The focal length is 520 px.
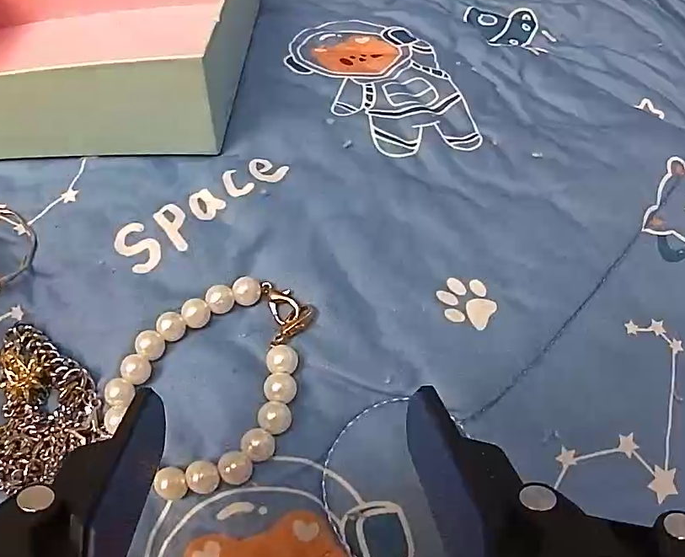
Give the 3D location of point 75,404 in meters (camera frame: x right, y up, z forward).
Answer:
(-0.084, -0.041, 0.145)

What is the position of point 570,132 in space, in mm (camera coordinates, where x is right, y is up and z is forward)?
(114, 70, 231)

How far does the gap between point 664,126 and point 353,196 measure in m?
0.184

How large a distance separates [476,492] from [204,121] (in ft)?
0.554

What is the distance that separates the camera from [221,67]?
20.1cm

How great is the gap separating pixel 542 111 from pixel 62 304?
0.769 feet

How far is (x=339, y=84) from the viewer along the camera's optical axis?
24.0 centimetres

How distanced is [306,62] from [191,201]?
0.351 feet

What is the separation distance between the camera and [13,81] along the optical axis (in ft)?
0.556

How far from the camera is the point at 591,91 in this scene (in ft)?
0.836

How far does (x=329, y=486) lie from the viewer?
142 millimetres

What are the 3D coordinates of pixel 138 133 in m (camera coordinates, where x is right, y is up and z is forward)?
(-0.084, 0.061, 0.198)

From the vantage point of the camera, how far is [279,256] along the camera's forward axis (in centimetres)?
18.3

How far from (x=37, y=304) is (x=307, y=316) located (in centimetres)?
9.8

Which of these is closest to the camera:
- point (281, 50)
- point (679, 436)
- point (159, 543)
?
point (159, 543)

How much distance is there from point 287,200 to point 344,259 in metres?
0.034

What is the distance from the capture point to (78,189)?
0.642ft

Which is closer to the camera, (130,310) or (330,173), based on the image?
(130,310)

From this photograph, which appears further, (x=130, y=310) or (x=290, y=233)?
(x=290, y=233)

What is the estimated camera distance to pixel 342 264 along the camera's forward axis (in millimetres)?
183

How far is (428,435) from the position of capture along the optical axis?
10.5 centimetres

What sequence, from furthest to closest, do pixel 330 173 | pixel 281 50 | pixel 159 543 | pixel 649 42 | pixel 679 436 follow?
pixel 649 42 > pixel 281 50 > pixel 330 173 > pixel 679 436 > pixel 159 543

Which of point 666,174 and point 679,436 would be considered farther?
point 666,174
